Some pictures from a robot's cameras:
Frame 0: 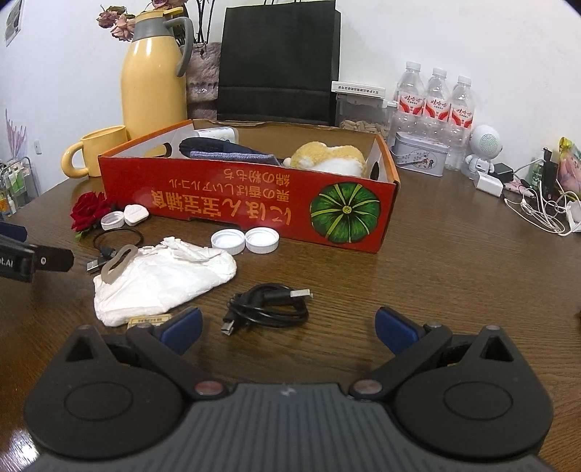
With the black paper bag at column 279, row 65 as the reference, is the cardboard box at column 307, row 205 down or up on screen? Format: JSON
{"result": "down"}
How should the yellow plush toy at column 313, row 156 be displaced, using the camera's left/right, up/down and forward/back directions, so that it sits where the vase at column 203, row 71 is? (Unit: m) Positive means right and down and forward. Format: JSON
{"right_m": -0.227, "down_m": -0.275, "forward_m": 0.162}
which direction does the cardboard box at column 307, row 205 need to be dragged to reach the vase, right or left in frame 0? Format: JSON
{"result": "left"}
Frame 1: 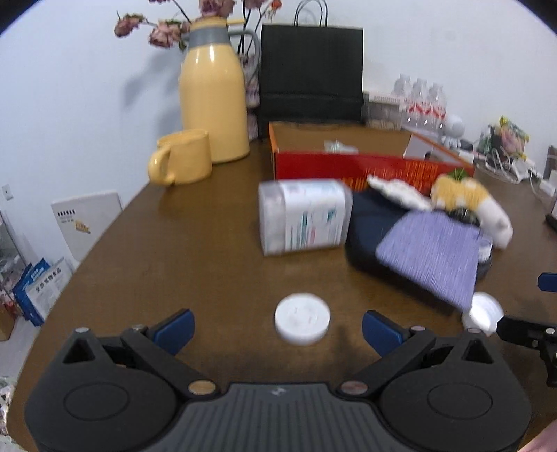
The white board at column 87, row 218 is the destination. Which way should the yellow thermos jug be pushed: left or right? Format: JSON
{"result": "left"}
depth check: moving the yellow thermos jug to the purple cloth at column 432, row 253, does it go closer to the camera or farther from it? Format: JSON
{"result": "closer"}
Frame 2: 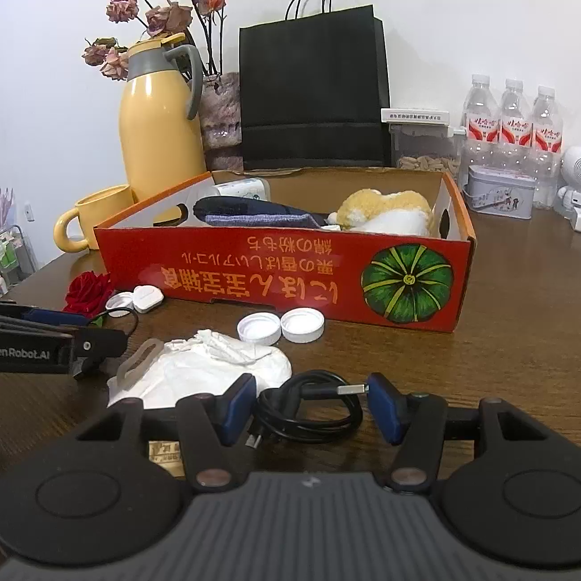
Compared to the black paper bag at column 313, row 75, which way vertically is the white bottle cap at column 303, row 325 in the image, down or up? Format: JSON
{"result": "down"}
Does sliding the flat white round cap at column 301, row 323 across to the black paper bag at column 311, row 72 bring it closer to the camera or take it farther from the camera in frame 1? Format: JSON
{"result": "farther"}
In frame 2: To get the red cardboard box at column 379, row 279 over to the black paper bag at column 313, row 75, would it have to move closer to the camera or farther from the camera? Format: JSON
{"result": "farther"}
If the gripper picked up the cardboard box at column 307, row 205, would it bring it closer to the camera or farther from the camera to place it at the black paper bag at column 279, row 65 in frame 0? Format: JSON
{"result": "farther"}
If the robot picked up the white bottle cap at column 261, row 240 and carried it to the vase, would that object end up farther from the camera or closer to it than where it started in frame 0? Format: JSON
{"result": "farther"}
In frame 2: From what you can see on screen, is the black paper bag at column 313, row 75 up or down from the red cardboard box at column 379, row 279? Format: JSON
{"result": "up"}
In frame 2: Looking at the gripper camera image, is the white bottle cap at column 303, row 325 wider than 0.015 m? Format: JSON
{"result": true}
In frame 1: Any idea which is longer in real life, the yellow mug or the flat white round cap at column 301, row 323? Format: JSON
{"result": "yellow mug"}
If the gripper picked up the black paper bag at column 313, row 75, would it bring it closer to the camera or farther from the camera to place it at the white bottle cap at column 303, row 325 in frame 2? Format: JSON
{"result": "closer"}
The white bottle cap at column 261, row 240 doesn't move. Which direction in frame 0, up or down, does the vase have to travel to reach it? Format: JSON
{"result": "down"}
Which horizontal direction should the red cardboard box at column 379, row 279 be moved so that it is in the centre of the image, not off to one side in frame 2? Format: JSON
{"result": "left"}
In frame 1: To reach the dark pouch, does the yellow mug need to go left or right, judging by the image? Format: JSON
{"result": "right"}
